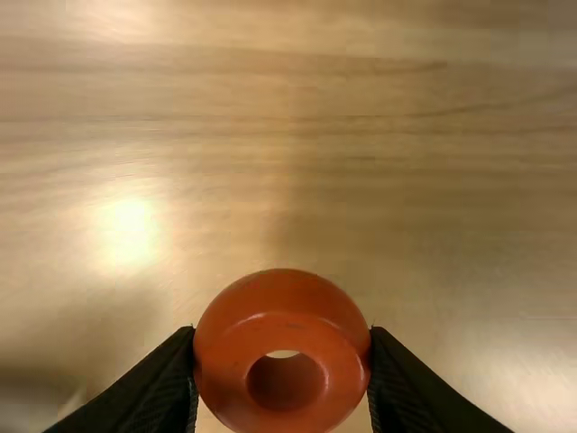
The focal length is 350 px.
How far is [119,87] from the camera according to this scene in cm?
13.0

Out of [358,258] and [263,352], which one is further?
[358,258]

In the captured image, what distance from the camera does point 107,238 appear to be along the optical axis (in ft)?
0.472

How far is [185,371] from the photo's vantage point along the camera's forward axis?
0.080 meters

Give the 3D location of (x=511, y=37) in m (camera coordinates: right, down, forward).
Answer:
(0.084, -0.066, 0.127)

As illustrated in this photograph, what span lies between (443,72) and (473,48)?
14 mm

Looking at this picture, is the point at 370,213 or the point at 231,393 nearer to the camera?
the point at 231,393

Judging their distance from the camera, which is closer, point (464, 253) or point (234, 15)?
point (234, 15)

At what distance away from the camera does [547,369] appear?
16.1 centimetres

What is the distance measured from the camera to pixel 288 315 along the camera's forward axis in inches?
2.87

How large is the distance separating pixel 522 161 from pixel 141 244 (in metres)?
0.158

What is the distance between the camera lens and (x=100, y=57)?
5.01 inches

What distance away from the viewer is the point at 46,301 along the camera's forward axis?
0.151 m

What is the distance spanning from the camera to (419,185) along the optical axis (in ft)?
0.459

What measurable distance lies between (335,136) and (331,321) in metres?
0.082

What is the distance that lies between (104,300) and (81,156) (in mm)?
62

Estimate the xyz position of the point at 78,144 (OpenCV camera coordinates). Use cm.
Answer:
(-7.9, -2.9, 13.5)

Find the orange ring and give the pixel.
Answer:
(280, 299)
